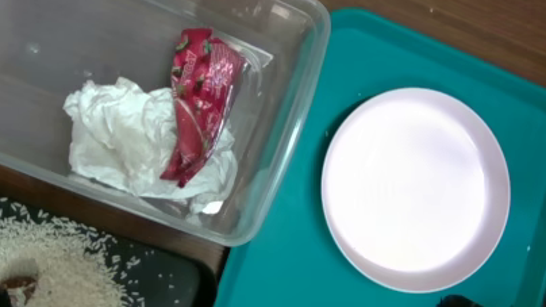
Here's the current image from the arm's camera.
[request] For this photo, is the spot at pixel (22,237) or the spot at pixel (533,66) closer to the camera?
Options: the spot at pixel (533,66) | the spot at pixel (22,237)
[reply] the spot at pixel (22,237)
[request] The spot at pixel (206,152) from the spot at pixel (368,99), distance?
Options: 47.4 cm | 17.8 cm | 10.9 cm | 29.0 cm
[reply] 17.8 cm
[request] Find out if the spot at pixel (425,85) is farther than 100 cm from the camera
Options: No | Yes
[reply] No
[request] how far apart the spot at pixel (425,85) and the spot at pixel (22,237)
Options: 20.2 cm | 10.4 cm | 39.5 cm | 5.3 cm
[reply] 39.5 cm
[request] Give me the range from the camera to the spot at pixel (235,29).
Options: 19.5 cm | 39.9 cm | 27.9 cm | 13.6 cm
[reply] 39.9 cm
